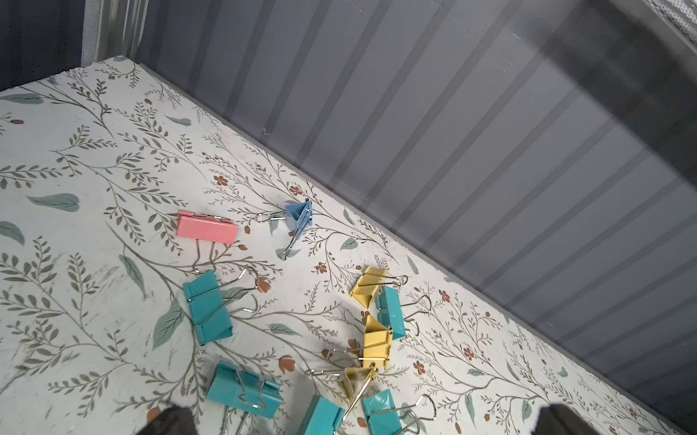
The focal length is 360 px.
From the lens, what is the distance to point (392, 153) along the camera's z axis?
48.7 cm

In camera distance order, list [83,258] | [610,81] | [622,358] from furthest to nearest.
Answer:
[622,358] > [610,81] > [83,258]

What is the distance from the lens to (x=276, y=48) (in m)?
0.45

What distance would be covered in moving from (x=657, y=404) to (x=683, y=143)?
0.48 meters

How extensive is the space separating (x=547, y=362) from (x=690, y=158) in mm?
302

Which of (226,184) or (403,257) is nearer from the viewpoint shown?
(226,184)

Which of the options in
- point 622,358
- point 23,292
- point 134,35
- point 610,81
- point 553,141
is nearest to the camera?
point 23,292

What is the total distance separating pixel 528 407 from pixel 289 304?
0.32 metres

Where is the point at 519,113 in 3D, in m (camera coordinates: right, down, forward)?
(0.204, -0.115, 0.423)

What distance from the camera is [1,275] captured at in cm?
24.5

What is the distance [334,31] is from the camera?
42.4 cm

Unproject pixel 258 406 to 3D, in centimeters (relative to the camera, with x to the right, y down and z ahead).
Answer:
(-6.4, 12.7, 26.1)

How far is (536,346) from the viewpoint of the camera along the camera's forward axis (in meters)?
0.52

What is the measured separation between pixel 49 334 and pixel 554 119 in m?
0.50

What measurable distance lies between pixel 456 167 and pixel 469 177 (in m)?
0.02

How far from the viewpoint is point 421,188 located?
0.50 meters

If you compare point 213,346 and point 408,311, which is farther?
point 408,311

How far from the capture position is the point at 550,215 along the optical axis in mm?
482

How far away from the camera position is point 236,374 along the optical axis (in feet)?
0.90

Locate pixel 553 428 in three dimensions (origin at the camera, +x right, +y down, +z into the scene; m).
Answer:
(0.050, 0.048, 0.085)

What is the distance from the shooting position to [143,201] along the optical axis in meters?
0.34

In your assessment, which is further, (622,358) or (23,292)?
(622,358)

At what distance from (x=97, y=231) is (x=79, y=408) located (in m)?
0.13
